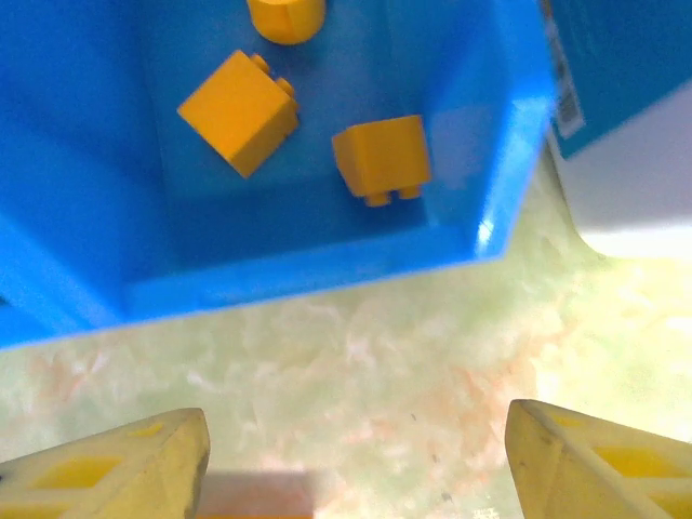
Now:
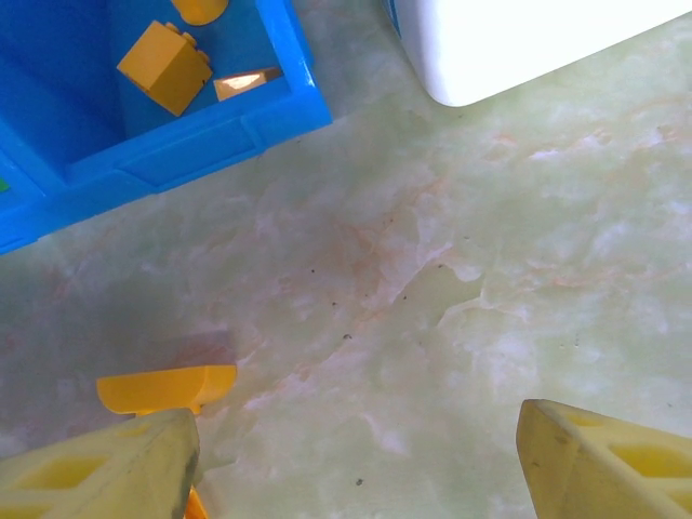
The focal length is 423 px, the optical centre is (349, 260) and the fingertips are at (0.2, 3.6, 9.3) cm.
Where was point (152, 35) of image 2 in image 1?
[236, 74]
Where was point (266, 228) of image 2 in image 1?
[359, 355]
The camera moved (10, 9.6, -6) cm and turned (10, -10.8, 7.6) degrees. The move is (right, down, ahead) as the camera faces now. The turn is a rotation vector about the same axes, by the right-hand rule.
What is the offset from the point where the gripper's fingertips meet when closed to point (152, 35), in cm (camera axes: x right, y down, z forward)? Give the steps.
Same point in image 1: (236, 74)
Lens distortion: small
Without the rotation = (236, 74) rotated by (-10, 10.8, -7.6) degrees = (305, 171)
Disparity in x = 305 − 152 = 153 px
Pixels from centre = 305 − 349 = -44 px
Depth = (focal length × move right − pixels from centre × move ahead) / disparity = (423 × 10 − (-44) × (-6)) / 153 = (4230 − 264) / 153 = 3966 / 153 = 25.9 cm
Right of the camera ≈ -12.2 cm
Down from the camera ≈ -14.0 cm
Offset = (right, down, depth) − fingertips = (-12.2, -14.0, 25.9) − (0.2, 3.6, 9.3) = (-12.4, -17.6, 16.6) cm
If I closed now, would that point be between the fingertips? no
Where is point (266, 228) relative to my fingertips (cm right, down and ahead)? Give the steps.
Same point in image 1: (359, 355)
Lens distortion: small
Without the rotation = (359, 355) rotated by (-10, 10.8, -7.6) degrees = (462, 432)
Disparity in y = 432 − 228 = 204 px
Pixels from centre = 432 − 260 = 172 px
Depth = (focal length × move down − pixels from centre × move ahead) / disparity = (423 × 9.6 − 172 × (-6)) / 204 = (4060.8 − (-1032)) / 204 = 5092.8 / 204 = 25.0 cm
Right of the camera = (x − centre x) × depth / focal length = (266 − 349) × 25.0 / 423 = -4.9 cm
Down from the camera = (y − centre y) × depth / focal length = (228 − 260) × 25.0 / 423 = -1.9 cm
Offset = (right, down, depth) − fingertips = (-4.9, -1.9, 25.0) − (0.2, 3.6, 9.3) = (-5.1, -5.5, 15.7) cm
If I closed now, would that point be between the fingertips? no
